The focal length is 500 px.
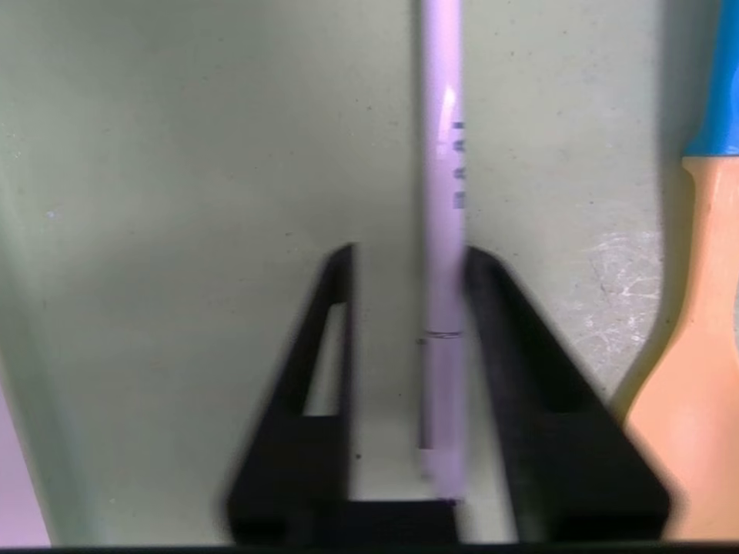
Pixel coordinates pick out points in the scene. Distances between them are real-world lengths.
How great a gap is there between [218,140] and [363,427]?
8.6 cm

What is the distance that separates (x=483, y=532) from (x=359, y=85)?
12.5 centimetres

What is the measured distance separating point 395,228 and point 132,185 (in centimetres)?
7.1

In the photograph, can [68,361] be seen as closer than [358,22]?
No

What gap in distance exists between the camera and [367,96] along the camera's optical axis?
0.397 feet

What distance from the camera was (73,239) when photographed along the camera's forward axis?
0.137 m

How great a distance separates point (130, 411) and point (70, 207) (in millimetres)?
61

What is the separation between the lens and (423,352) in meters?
0.130

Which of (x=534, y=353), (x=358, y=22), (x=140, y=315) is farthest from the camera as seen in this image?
(x=140, y=315)

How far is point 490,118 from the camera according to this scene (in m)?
0.119

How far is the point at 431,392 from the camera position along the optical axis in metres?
0.127

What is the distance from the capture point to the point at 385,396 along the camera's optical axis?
13.5 centimetres

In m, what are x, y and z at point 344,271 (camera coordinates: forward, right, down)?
(0.111, -0.006, -0.001)

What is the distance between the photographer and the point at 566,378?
0.082 metres

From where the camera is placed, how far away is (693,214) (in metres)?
0.118

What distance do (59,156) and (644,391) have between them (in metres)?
0.164

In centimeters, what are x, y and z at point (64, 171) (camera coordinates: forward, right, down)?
(13.3, -8.3, -2.9)

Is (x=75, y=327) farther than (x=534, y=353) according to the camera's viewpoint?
Yes

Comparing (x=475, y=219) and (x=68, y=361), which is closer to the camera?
(x=475, y=219)

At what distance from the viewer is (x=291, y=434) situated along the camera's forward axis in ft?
0.245

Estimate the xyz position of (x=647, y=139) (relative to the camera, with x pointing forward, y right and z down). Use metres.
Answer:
(0.116, 0.066, -0.032)

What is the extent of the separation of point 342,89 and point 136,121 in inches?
2.16

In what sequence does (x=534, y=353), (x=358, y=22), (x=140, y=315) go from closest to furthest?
1. (x=534, y=353)
2. (x=358, y=22)
3. (x=140, y=315)
